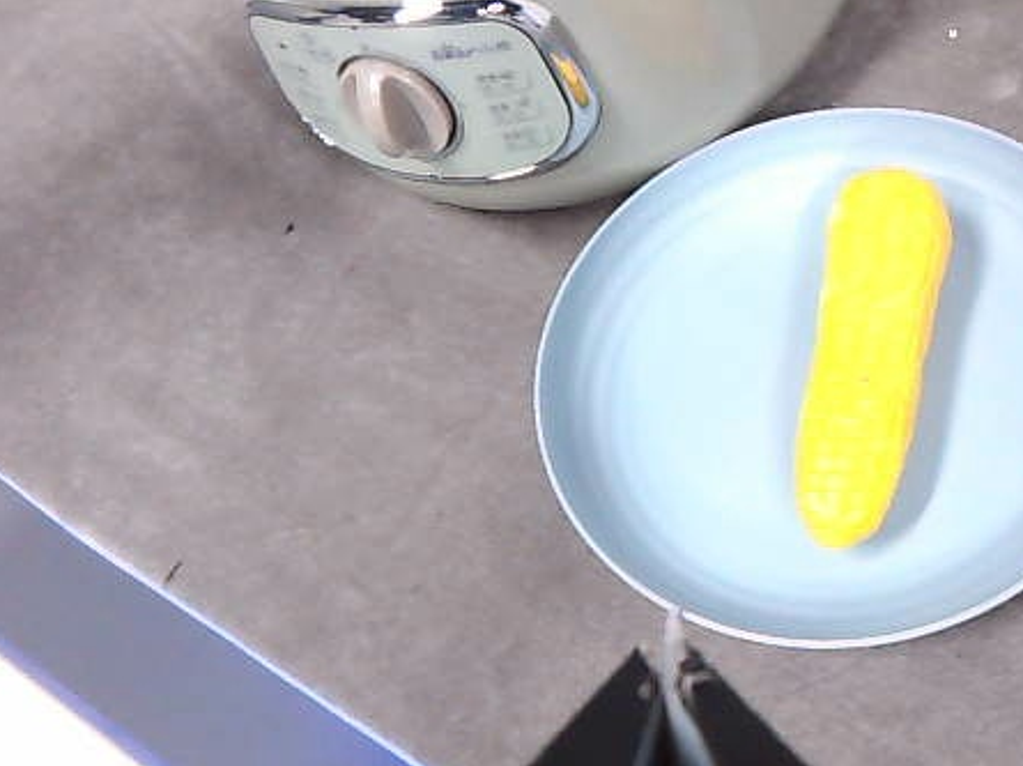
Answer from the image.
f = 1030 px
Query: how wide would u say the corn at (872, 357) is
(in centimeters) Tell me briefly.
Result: My estimate is 3.5 centimeters.
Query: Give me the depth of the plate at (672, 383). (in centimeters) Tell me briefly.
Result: I'd estimate 36.9 centimeters.
